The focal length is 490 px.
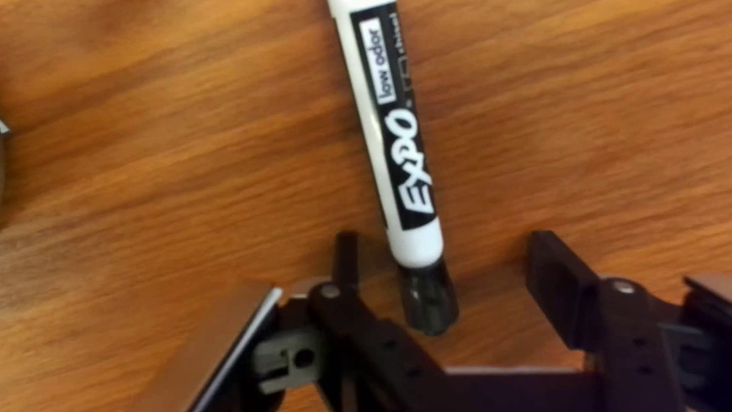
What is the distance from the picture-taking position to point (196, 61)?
0.14 metres

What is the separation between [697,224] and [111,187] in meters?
0.20

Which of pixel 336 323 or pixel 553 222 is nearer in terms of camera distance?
pixel 336 323

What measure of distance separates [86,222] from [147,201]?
0.073 feet

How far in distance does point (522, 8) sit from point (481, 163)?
4.7cm

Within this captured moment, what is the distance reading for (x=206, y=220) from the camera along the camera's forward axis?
162 mm

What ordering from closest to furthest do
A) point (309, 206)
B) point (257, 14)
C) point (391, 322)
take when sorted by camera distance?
point (391, 322)
point (257, 14)
point (309, 206)

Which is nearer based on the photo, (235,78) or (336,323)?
(336,323)

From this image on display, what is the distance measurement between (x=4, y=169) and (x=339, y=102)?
0.10 meters

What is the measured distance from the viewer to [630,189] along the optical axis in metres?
0.16

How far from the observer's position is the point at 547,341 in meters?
0.18

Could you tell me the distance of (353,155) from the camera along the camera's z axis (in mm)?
156

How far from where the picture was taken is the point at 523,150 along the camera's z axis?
0.514 ft

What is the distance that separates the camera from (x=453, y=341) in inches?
7.10

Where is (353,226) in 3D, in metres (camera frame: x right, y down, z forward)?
(-0.004, 0.007, 0.164)

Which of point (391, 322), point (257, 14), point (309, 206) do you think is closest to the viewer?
point (391, 322)

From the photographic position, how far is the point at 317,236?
16.5 cm

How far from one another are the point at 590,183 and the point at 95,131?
6.26 inches

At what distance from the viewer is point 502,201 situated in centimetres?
16.2

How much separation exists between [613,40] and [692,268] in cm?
8.7

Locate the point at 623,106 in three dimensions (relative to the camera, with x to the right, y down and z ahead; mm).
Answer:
(81, -31, 153)

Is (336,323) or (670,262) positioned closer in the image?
(336,323)

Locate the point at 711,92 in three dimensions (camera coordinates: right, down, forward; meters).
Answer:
(0.108, -0.036, 0.152)
